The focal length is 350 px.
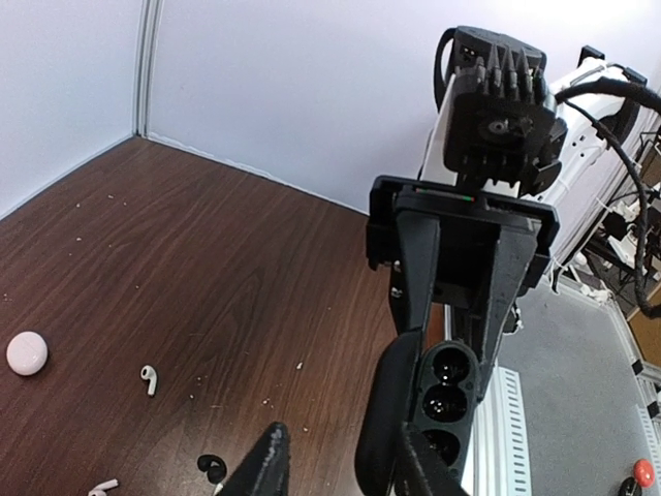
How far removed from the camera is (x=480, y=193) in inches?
6.39

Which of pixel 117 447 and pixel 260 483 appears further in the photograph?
pixel 117 447

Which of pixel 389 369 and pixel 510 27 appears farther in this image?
pixel 510 27

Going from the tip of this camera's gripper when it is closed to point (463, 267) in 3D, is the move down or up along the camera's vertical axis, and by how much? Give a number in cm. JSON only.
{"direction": "up", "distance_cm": 4.8}

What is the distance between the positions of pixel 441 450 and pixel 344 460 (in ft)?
0.801

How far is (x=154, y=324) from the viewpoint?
0.353 m

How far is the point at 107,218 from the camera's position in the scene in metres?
0.448

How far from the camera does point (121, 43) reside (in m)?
0.516

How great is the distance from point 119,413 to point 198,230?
296 mm

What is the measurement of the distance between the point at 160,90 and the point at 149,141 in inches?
4.90

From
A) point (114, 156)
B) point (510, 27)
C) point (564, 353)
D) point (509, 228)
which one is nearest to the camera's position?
point (509, 228)

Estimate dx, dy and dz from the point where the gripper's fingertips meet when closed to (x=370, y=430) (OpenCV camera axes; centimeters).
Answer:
(0.9, 0.2, 0.9)

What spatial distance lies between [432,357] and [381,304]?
371mm

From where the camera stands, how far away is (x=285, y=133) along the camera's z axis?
667 millimetres

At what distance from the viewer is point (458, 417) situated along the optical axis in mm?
106

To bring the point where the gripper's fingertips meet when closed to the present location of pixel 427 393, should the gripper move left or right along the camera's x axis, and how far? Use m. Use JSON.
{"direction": "right", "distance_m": 0.030}

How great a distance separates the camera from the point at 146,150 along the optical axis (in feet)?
2.034

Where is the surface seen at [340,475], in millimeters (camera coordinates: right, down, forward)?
(1, 210, 292)

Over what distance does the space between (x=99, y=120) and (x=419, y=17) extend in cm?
64.7

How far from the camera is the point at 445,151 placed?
0.125m

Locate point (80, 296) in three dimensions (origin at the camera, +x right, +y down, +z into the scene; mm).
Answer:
(-315, 46, 341)

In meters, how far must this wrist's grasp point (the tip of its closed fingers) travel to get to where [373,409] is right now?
0.016

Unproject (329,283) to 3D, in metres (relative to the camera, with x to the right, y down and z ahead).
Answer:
(-0.013, 0.036, 0.491)

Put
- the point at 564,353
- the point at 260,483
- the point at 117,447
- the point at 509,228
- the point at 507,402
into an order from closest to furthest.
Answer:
the point at 260,483, the point at 509,228, the point at 117,447, the point at 507,402, the point at 564,353

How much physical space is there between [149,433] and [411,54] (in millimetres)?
660

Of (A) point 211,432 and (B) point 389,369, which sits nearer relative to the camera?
(B) point 389,369

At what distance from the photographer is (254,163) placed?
0.720 metres
